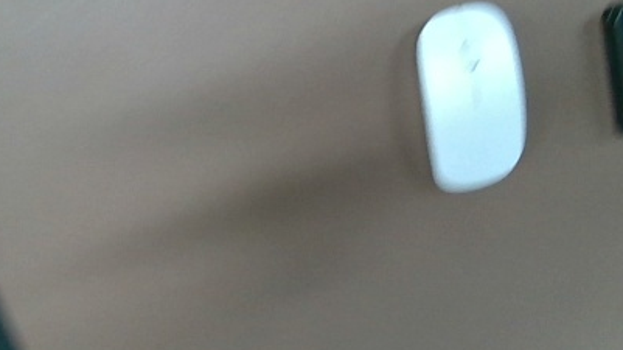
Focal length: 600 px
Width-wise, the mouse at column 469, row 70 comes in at 2.5 inches.
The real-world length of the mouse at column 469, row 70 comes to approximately 4.6 inches.
